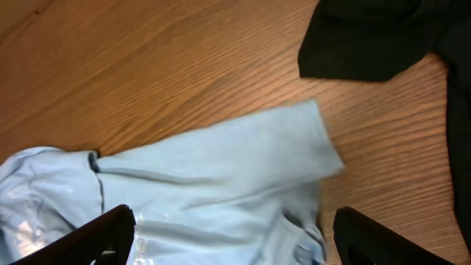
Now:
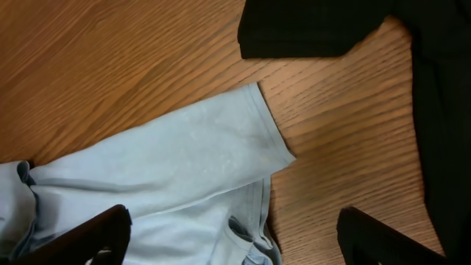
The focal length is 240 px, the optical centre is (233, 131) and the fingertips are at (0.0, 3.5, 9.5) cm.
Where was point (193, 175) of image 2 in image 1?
[250, 174]
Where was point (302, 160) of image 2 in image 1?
[345, 166]
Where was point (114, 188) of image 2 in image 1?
[174, 180]
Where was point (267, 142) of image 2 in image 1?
[319, 150]
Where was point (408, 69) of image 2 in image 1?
[443, 96]
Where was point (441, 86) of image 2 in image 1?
out of view
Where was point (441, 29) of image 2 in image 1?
out of view
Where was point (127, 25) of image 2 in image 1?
[198, 42]
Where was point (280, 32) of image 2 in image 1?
[334, 58]
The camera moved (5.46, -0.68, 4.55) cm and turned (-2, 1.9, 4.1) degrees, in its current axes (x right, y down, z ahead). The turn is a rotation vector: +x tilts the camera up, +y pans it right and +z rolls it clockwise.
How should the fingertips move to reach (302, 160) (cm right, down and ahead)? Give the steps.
In image 1: (345, 166)
Lens distortion: small
Corrected for the turn = (345, 166) rotated by (2, -1.9, -4.1) degrees = (337, 149)
Parallax in x = 337 - 302 = 35 px
Pixels from centre = 337 - 233 = 104 px
Depth = (focal length * move right - pixels from centre * move ahead) / parallax = (240 * 5.46 - 104 * 4.55) / 35 = (1310.4 - 473.2) / 35 = 837.2 / 35 = 23.9 cm
Right of the camera = (x - centre x) * depth / focal length = (302 - 233) * 23.9 / 240 = 6.9 cm
Down from the camera = (y - centre y) * depth / focal length = (160 - 131) * 23.9 / 240 = 2.9 cm
From the fingertips = (right, down, depth) - fingertips = (6.9, 2.9, 23.9) - (0.0, 3.5, 9.5) = (6.9, -0.6, 14.4) cm
Would the fingertips close on that exact spot? no
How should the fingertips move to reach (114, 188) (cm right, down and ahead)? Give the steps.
In image 1: (174, 180)
Lens distortion: small
Corrected for the turn = (174, 180) rotated by (2, -1.9, -4.1) degrees = (169, 176)
Parallax in x = 169 - 114 = 55 px
Pixels from centre = 169 - 233 = -64 px
Depth = (focal length * move right - pixels from centre * move ahead) / parallax = (240 * 5.46 - (-64) * 4.55) / 55 = (1310.4 - (-291.2)) / 55 = 1601.6 / 55 = 29.1 cm
Right of the camera ~ -14.6 cm
Down from the camera ~ 7.0 cm
From the fingertips = (right, down, depth) - fingertips = (-14.6, 7.0, 29.1) - (0.0, 3.5, 9.5) = (-14.6, 3.5, 19.6) cm
Would the fingertips close on that exact spot? no
